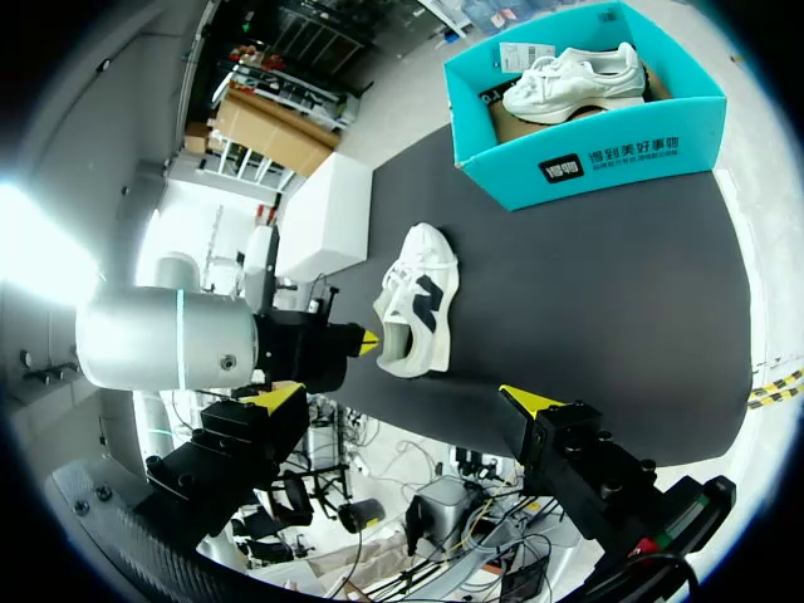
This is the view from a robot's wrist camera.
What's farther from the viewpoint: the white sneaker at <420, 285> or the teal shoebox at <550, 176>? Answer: the white sneaker
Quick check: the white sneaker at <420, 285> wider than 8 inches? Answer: no
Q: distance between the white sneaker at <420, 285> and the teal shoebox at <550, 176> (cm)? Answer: roughly 27.5 centimetres
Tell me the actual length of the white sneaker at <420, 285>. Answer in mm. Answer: roughly 277 millimetres
